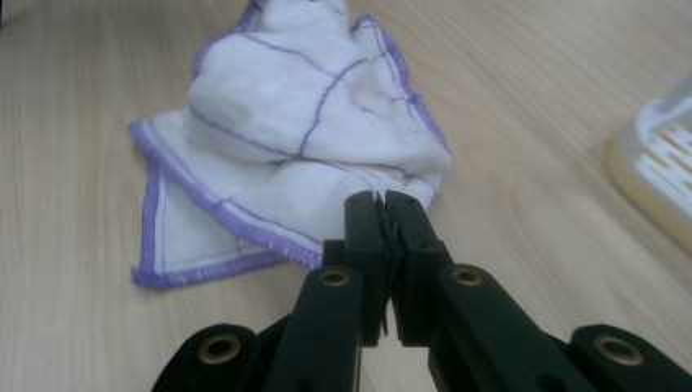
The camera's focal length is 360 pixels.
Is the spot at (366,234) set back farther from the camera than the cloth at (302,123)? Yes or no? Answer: no
